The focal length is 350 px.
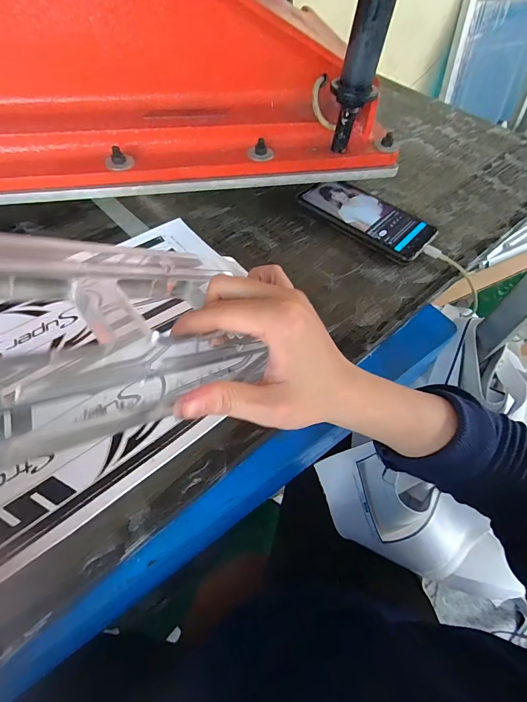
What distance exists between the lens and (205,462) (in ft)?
0.85

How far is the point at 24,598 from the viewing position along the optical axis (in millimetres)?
208

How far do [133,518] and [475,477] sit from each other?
268 millimetres

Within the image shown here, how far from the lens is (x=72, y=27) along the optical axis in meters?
0.33

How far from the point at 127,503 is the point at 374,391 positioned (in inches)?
7.44

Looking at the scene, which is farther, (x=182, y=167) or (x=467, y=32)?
(x=467, y=32)

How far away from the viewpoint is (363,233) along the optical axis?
403mm

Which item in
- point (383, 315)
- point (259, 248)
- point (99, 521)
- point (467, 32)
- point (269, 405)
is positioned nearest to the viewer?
point (269, 405)

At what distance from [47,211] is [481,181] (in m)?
0.57

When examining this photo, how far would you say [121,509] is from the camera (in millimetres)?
238

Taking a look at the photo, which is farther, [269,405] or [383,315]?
[383,315]

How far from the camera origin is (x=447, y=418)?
0.26 m

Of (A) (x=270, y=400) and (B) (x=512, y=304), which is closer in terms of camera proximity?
(A) (x=270, y=400)

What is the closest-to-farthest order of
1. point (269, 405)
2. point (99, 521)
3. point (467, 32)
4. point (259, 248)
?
1. point (269, 405)
2. point (99, 521)
3. point (259, 248)
4. point (467, 32)

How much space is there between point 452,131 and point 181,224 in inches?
19.29

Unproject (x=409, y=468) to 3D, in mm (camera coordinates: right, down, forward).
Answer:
(123, 99, 293)

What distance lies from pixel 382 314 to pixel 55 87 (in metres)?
0.42

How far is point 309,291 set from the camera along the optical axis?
365 mm

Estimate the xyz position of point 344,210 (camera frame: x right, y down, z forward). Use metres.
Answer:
(0.100, -0.173, 0.426)

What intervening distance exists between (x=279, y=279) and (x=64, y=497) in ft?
0.71

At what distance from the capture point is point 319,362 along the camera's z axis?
214 millimetres

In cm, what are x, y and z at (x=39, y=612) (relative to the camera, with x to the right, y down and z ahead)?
(-13.3, 15.6, 20.7)

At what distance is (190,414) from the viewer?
179 mm
